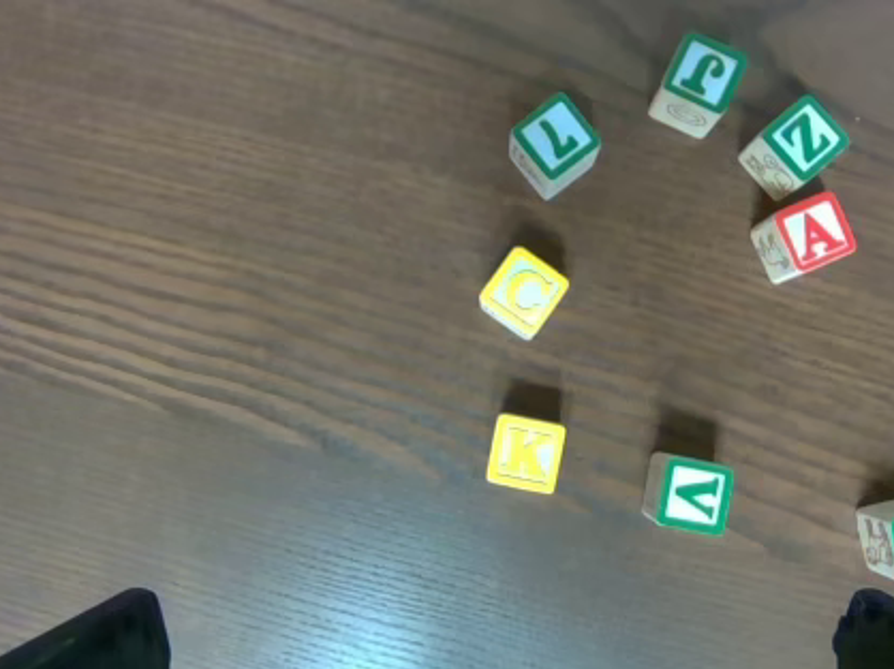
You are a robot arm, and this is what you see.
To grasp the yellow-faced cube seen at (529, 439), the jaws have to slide right.
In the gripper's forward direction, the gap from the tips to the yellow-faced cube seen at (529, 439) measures 19.1 cm.
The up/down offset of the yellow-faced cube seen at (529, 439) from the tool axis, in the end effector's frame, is 8.2 cm down.
